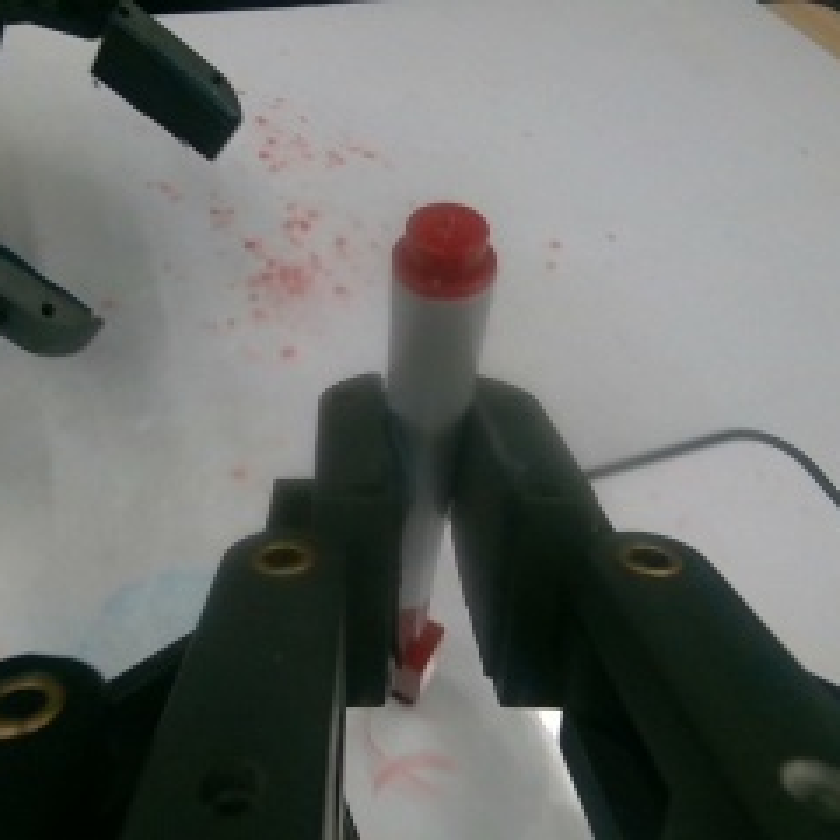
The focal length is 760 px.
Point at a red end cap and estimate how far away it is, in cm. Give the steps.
Position in the image: (446, 264)
Edge pixels: (444, 204), (444, 299)
Apparent span = 299 − 204 = 95 px
True span ≈ 1.0 cm
Depth = focal length × true span / apparent span = 760 × 1.0 / 95 = 8.0 cm
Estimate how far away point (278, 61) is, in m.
0.332
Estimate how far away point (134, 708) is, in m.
0.064
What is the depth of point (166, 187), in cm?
27.2
